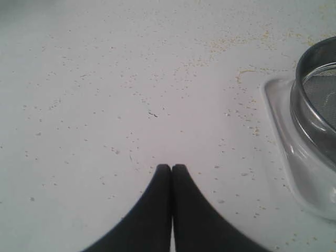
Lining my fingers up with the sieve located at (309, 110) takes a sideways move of thirteen centimetres right.
